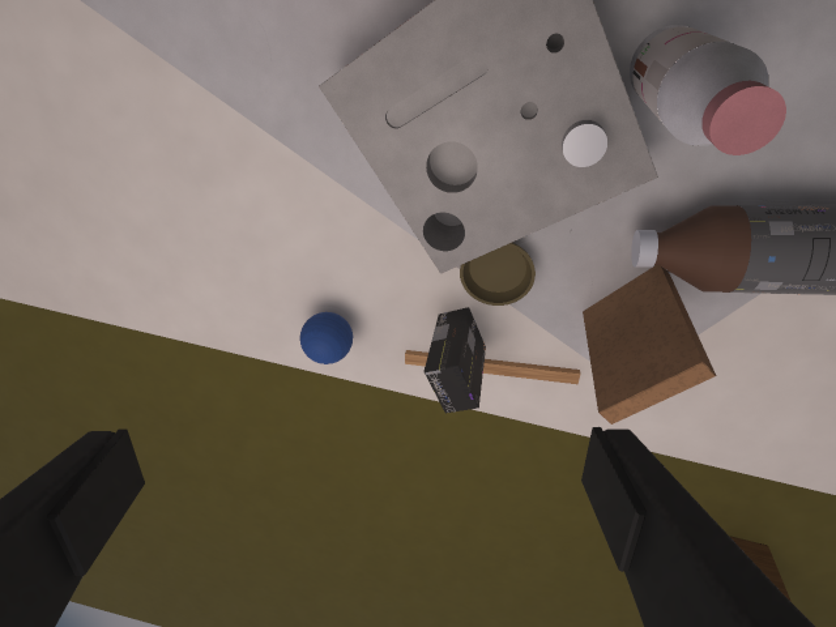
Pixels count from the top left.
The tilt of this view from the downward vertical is 37°.
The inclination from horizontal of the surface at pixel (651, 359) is 90°.
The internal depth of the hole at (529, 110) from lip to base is 0.006 m.
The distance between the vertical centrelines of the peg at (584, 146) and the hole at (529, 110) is 0.044 m.
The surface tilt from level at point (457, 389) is 0°.
